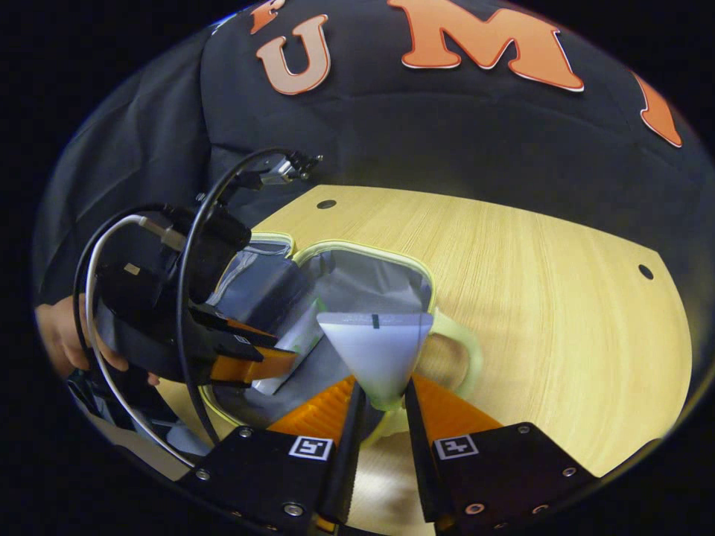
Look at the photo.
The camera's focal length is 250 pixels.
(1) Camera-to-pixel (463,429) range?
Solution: Roughly 7.4 centimeters.
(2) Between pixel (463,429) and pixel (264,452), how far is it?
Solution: About 8.1 centimeters apart.
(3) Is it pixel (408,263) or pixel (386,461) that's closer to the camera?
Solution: Pretty sure it's pixel (386,461).
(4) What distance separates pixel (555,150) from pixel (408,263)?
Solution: Straight line: 44.8 centimeters.
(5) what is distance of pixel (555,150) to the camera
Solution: Roughly 33.1 centimeters.
